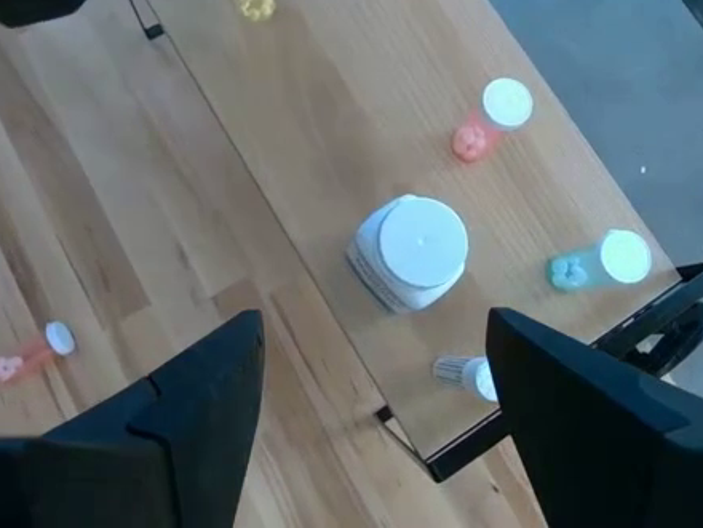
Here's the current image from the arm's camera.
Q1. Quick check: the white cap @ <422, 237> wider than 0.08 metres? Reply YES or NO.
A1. NO.

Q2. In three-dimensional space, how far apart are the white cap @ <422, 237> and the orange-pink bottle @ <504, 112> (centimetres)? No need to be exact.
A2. 9 centimetres.

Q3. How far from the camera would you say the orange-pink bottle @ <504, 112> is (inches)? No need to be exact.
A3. 10 inches.

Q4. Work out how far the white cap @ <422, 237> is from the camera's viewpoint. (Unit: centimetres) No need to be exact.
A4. 22 centimetres.

